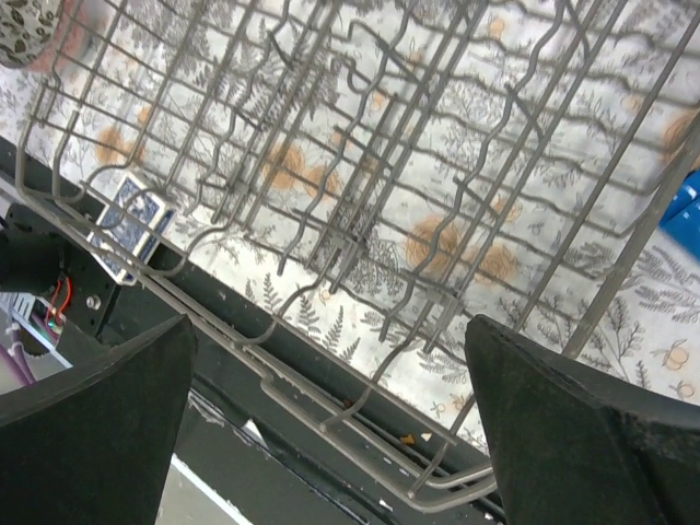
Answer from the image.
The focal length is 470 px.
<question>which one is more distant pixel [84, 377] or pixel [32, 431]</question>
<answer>Pixel [84, 377]</answer>
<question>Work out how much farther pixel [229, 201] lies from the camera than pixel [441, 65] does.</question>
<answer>0.060 m</answer>
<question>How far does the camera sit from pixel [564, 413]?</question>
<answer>0.087 m</answer>
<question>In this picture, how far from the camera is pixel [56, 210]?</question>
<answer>0.501 m</answer>
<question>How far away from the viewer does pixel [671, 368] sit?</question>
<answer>0.284 m</answer>
